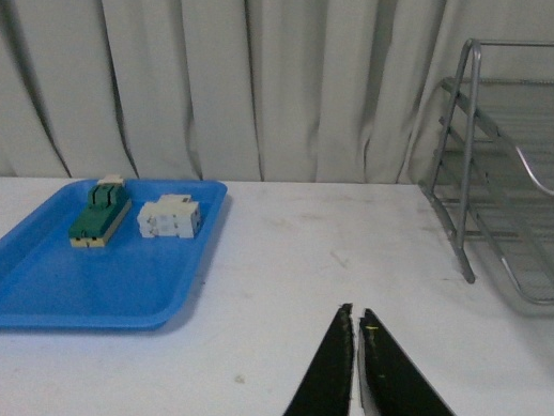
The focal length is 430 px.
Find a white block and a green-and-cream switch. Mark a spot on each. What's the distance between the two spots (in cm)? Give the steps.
White block: at (169, 217), depth ≈ 57.8 cm
Green-and-cream switch: at (99, 212), depth ≈ 60.1 cm
Difference across the image ≈ 10.7 cm
Depth difference = 60.1 - 57.8 = 2.3 cm
Distance = sqrt(difference across the image^2 + depth difference^2) = sqrt(10.7^2 + 2.3^2) = 10.9 cm
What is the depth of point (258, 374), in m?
0.398
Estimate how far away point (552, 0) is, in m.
0.582
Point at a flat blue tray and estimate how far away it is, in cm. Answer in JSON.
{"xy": [86, 265], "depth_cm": 53.9}
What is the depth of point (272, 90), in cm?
65.1
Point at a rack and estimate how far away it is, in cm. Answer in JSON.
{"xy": [545, 185], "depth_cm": 39.4}
